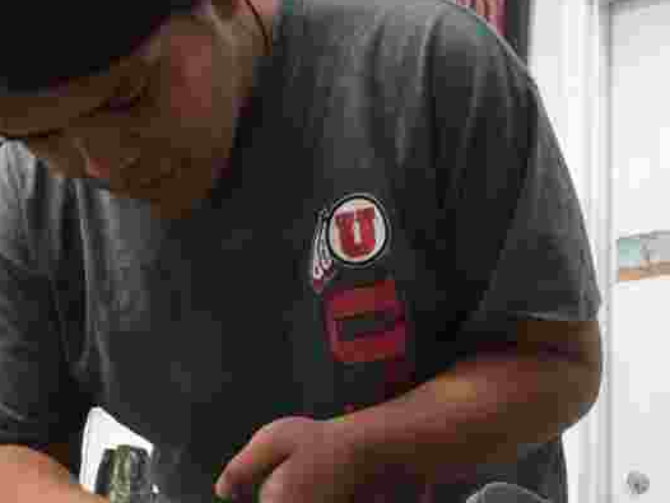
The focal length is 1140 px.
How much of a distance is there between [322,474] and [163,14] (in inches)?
11.3

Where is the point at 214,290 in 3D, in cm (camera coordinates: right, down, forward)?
(-9, 3, 81)

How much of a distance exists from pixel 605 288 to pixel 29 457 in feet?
4.40

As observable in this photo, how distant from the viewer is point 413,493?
752 mm

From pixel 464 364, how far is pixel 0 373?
14.7 inches

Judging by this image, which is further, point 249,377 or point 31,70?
point 249,377

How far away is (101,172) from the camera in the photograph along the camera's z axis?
74cm

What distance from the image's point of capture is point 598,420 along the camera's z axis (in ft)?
6.19

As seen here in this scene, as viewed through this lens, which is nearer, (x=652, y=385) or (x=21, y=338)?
(x=21, y=338)

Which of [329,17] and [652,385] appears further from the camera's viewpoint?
[652,385]

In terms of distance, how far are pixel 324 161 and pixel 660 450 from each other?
1.26 meters

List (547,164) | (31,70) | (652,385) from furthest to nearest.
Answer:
(652,385)
(547,164)
(31,70)

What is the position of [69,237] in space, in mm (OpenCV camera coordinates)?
(-204, -11, 879)

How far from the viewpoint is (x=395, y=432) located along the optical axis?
0.68 meters

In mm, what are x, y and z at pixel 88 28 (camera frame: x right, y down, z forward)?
(-136, -123, 637)

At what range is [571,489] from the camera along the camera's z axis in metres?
1.88

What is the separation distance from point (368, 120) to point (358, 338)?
0.15 meters

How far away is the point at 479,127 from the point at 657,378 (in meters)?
1.25

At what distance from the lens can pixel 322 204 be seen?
0.79 m

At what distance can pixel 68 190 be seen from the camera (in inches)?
34.4

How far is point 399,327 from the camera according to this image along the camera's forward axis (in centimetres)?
77

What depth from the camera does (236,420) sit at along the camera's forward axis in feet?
2.75

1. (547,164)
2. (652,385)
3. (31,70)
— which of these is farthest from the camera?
(652,385)
